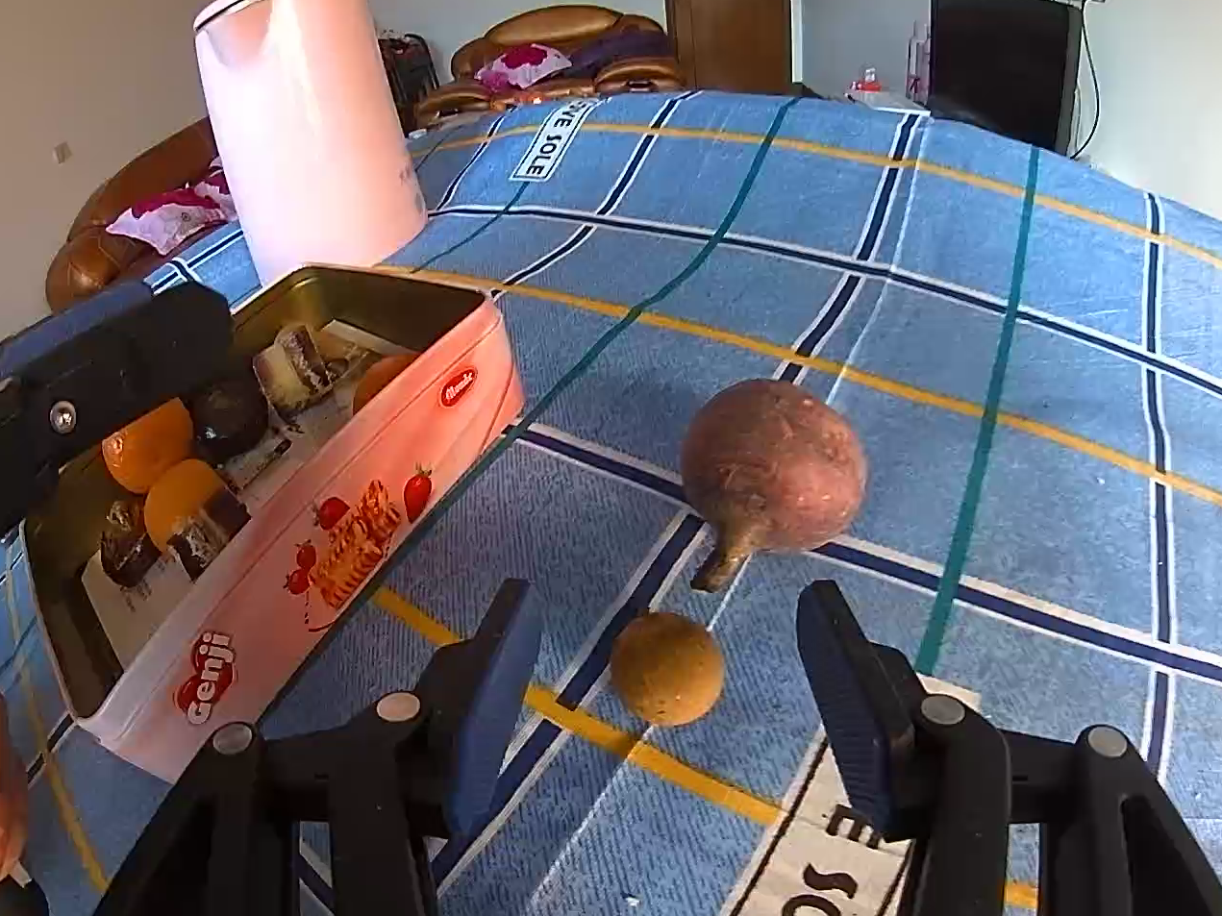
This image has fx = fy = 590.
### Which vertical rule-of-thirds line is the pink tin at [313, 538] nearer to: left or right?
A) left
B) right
A) left

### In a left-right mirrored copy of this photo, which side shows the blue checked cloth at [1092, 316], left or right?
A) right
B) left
B) left

